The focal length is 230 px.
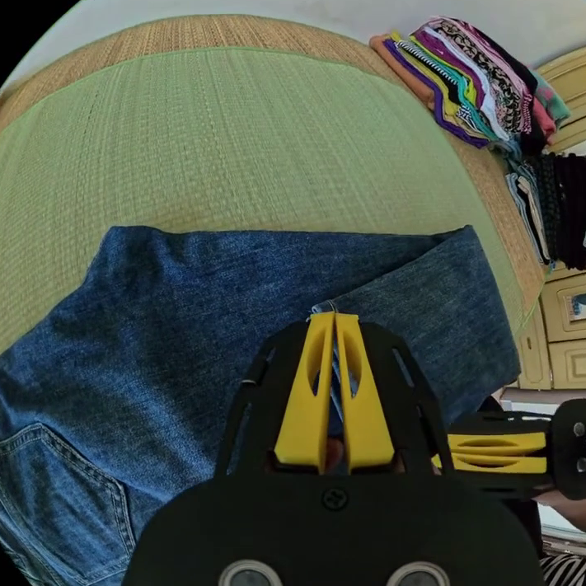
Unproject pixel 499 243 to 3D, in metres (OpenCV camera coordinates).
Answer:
(0.705, -0.204, 0.595)

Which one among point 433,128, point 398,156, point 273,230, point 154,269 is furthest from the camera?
point 433,128

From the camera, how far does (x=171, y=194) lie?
0.299 meters

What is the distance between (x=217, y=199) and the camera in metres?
0.316

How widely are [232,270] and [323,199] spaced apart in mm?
196

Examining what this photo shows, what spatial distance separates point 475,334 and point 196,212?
52.4 centimetres

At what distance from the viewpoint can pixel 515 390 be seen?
1561mm

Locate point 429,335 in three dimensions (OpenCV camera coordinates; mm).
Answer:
(219, 64, 326)

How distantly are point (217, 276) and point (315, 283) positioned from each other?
123mm

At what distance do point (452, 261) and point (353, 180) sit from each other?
0.245m

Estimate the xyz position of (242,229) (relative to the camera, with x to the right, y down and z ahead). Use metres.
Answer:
(-0.070, -0.087, 0.315)

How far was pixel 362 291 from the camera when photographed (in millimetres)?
310

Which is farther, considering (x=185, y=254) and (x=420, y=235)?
(x=420, y=235)

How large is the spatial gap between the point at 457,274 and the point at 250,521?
0.481 meters

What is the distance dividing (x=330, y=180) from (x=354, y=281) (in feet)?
0.630

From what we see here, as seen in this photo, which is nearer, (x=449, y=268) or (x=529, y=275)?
(x=449, y=268)

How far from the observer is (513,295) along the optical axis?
54.2cm

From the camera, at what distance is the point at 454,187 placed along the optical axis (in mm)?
558

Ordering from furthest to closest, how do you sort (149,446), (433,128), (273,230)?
(433,128) > (273,230) > (149,446)

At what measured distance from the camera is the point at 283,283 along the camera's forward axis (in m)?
0.295

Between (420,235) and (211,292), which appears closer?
(211,292)

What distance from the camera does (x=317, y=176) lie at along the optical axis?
14.92 inches

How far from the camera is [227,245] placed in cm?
28.3
